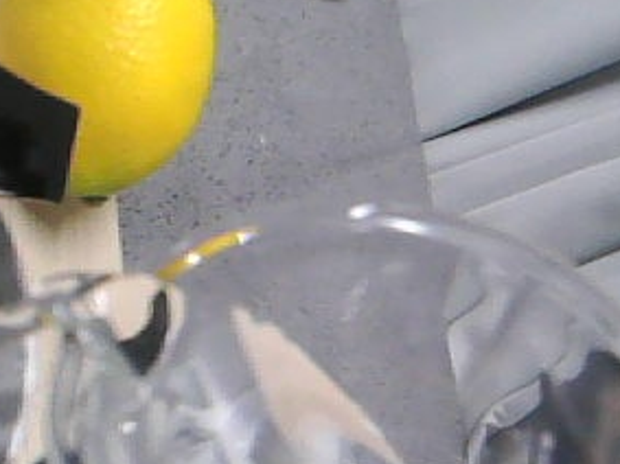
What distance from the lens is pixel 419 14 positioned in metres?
0.693

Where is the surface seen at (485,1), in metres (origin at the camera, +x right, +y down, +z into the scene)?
(0.111, -0.146, 0.669)

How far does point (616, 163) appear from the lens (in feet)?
1.951

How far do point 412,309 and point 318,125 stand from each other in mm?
422

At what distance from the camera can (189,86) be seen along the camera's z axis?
0.303 metres

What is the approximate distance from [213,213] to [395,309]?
1.041 feet

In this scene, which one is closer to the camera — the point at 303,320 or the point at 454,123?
the point at 303,320

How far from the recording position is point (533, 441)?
132 mm

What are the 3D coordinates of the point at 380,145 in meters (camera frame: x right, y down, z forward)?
(0.041, -0.050, 0.615)

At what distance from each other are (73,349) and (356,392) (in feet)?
0.151

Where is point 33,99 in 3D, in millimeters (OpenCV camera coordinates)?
(-46, -22, 182)

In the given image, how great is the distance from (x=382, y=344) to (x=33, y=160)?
0.081 meters

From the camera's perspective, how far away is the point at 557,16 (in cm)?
64.0

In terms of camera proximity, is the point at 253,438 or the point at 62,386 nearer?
the point at 62,386

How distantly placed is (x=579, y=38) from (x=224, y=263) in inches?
21.96

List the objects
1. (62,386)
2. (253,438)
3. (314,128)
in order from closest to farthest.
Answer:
1. (62,386)
2. (253,438)
3. (314,128)

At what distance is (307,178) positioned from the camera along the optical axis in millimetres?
527

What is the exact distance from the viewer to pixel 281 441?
0.121 meters

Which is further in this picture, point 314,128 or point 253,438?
point 314,128

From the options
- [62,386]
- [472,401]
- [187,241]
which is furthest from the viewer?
[187,241]

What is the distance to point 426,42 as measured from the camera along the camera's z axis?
0.686 meters

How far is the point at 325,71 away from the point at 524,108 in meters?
0.156

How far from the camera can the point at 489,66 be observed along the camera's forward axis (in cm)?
65.9
